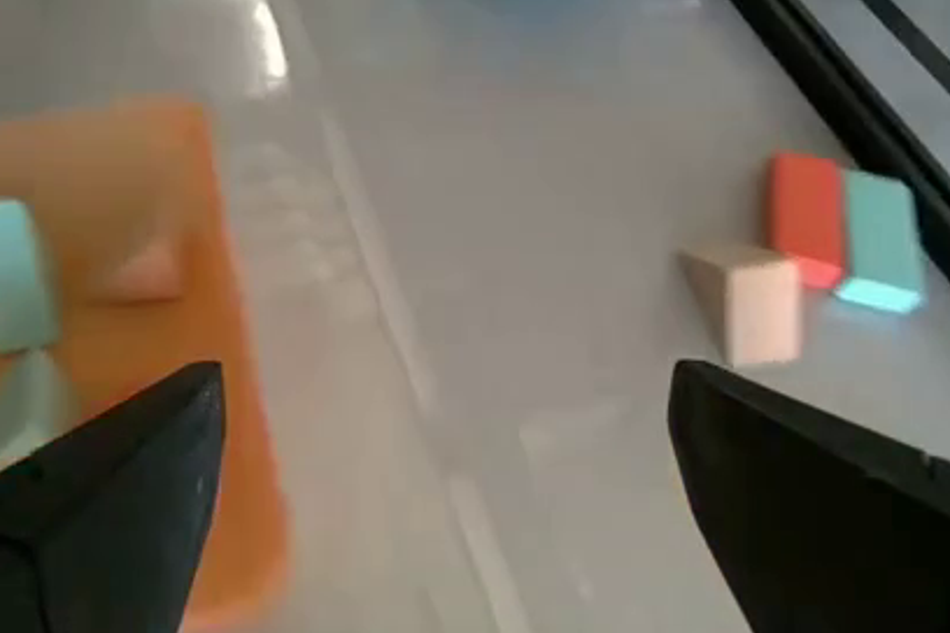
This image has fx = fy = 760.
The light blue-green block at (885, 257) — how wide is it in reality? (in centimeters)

About 3.0 cm.

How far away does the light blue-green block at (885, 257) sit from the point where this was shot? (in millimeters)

About 317 mm.

